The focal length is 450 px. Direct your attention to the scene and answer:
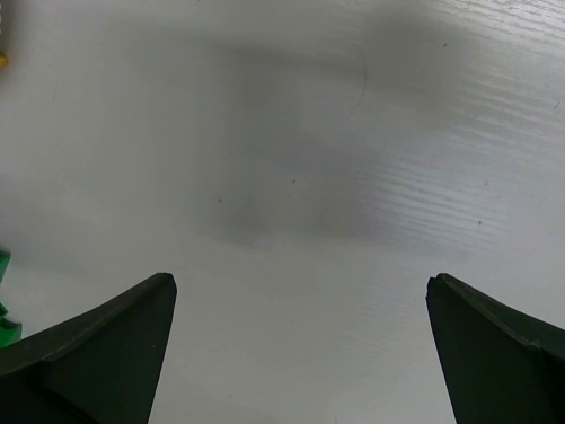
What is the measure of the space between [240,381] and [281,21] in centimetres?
22.5

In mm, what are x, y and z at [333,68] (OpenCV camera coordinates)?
(21, -60, 185)

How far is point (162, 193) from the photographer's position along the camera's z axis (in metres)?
0.236

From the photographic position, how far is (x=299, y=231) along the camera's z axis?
0.750 ft

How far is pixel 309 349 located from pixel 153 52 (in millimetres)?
184

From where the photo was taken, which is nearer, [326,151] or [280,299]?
[326,151]

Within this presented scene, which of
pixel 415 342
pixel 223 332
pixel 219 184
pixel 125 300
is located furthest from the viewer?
pixel 223 332

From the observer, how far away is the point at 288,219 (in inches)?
8.92

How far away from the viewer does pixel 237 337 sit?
0.910 feet

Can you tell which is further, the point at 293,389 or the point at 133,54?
the point at 293,389

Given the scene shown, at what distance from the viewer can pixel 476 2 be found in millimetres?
161

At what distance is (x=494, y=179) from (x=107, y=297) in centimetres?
23.5

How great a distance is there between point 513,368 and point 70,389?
8.6cm

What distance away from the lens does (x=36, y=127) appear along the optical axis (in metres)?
0.234

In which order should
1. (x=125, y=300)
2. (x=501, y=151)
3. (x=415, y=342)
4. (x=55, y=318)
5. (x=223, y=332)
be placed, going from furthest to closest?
(x=55, y=318) → (x=223, y=332) → (x=415, y=342) → (x=501, y=151) → (x=125, y=300)

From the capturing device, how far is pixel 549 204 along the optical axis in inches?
7.53

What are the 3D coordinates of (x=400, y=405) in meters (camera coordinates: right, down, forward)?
(0.075, 0.123, 0.275)

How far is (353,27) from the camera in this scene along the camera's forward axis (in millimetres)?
176

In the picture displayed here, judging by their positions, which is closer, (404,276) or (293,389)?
(404,276)

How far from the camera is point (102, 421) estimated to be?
0.318ft

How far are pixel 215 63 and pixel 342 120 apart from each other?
6.0cm

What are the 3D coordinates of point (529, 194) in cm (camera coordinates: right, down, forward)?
(11.0, -0.8, 19.1)

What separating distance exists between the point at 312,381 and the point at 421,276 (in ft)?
0.354
